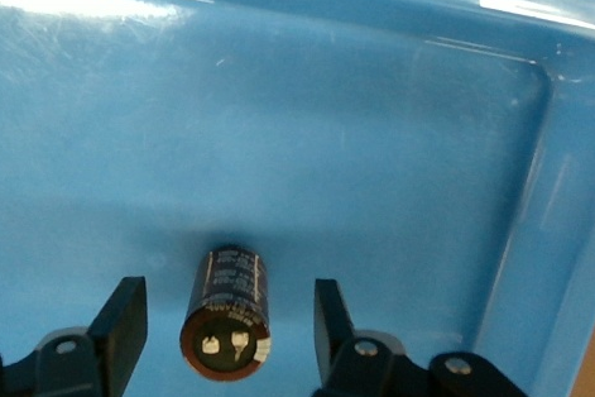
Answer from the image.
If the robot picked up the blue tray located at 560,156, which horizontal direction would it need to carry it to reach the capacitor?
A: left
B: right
A

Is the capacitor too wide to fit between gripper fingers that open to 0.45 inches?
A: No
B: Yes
B

